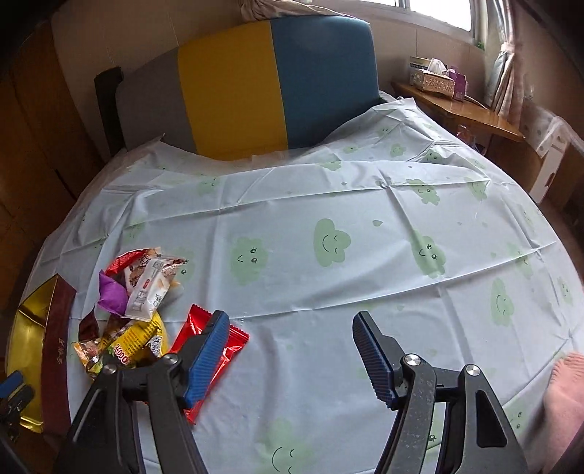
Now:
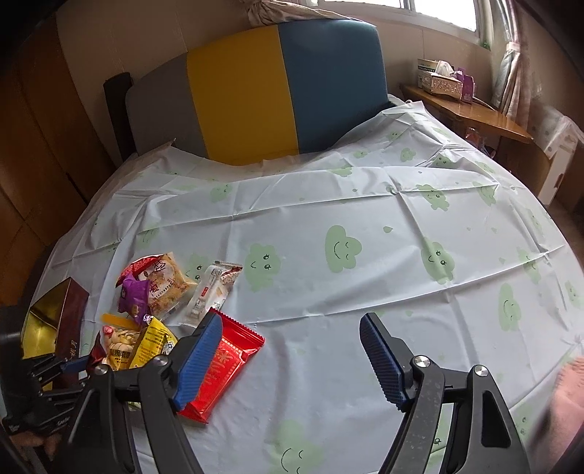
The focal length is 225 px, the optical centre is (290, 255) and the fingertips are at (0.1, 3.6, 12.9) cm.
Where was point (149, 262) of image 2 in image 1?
[134, 256]
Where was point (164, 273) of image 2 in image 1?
[150, 268]
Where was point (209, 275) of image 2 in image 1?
[195, 270]
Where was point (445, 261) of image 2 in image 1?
[436, 255]
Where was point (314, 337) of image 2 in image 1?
[302, 332]
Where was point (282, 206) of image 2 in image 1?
[270, 199]
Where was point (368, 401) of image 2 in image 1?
[358, 398]
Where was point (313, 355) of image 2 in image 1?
[302, 351]
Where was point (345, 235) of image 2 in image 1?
[334, 229]
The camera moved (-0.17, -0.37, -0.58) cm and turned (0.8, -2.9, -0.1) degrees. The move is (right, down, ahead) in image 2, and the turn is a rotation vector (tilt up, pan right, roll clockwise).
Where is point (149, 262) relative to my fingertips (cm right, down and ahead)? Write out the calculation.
In image 1: (134, 256)
Lens distortion: too large to triangulate
Depth by eye ≈ 25.6 cm
Right of the camera ≈ -18.7 cm
Down from the camera ≈ 1.0 cm
From the fingertips = (right, down, depth) - fingertips = (-18.7, 1.0, 25.6) - (0.1, 3.6, 12.9) = (-18.8, -2.6, 12.7) cm
Between the fingers? no
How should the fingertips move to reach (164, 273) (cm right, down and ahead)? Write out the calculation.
In image 1: (150, 268)
Lens distortion: too large to triangulate
Depth by eye ≈ 25.2 cm
Right of the camera ≈ -15.8 cm
Down from the camera ≈ 2.4 cm
From the fingertips = (right, down, depth) - fingertips = (-15.8, 2.4, 25.2) - (0.1, 3.6, 12.9) = (-15.9, -1.2, 12.3) cm
Between the fingers? no
